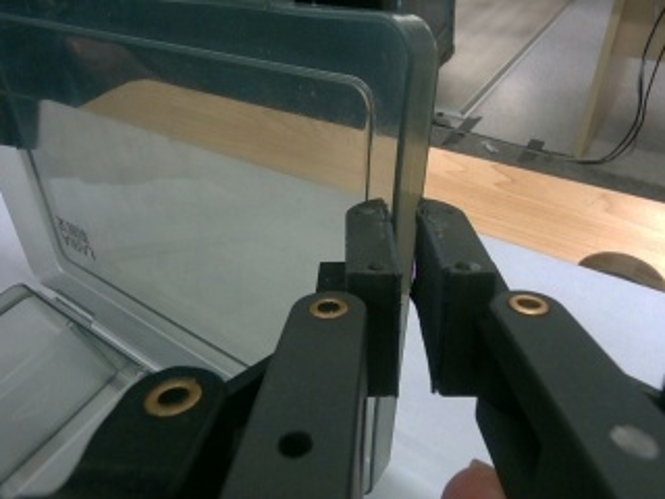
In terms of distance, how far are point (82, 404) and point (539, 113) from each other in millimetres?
1745

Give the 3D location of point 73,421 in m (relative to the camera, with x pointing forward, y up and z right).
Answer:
(0.218, -0.079, -0.119)

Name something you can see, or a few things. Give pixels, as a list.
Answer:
- box (13,364)

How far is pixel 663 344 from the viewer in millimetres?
195

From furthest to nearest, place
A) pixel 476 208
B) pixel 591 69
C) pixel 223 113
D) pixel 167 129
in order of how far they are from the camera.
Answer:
pixel 591 69
pixel 476 208
pixel 167 129
pixel 223 113

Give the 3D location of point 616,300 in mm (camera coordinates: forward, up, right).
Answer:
(216, -26, 143)

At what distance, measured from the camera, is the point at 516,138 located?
1526mm

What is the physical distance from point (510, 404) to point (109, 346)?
0.634 ft

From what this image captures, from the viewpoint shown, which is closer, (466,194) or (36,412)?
(36,412)

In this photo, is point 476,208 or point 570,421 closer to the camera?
point 570,421

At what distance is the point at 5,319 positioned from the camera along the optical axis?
227mm

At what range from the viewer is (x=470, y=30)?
88.89 inches

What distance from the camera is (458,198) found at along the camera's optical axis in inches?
12.59

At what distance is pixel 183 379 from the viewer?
0.061m

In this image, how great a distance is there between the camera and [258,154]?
13.3 centimetres

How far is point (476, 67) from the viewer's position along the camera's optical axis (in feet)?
6.379

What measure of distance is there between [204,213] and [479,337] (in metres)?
0.119

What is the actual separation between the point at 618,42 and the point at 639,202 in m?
1.123
